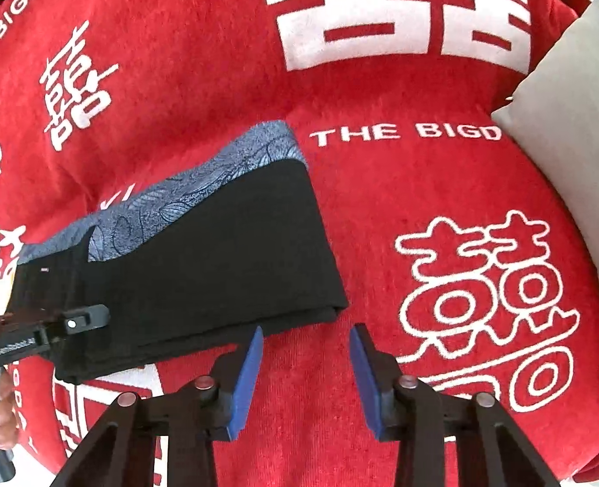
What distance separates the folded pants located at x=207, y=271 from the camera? 174 millimeters.
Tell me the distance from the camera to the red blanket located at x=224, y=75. 242 millimeters.
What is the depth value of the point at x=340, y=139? 267 millimeters.
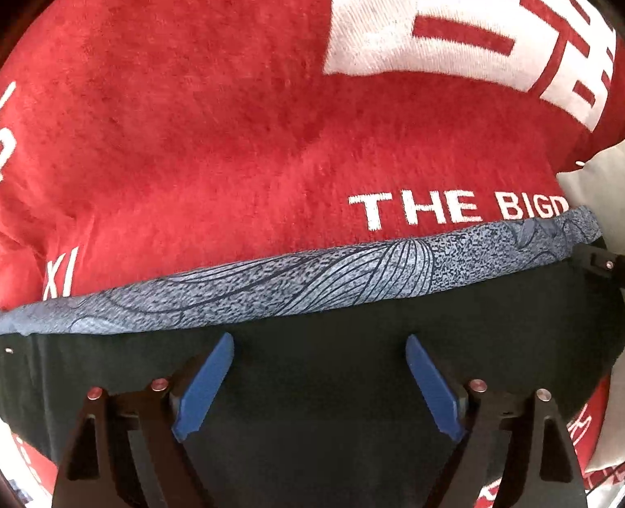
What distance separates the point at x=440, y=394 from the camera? 68 millimeters.
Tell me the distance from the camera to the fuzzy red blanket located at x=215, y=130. 129 millimeters.
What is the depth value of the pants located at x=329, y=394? 102 millimeters.
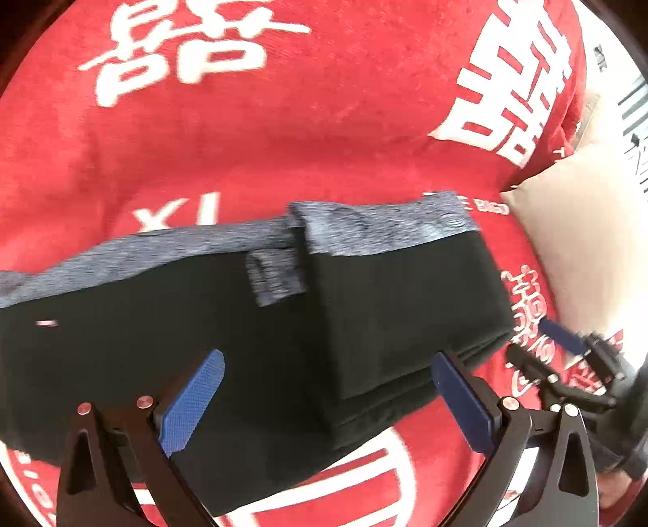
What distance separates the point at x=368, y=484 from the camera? 152 millimeters.
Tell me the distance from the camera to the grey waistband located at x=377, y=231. 193 millimeters.
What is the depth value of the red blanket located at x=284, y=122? 196 millimeters.
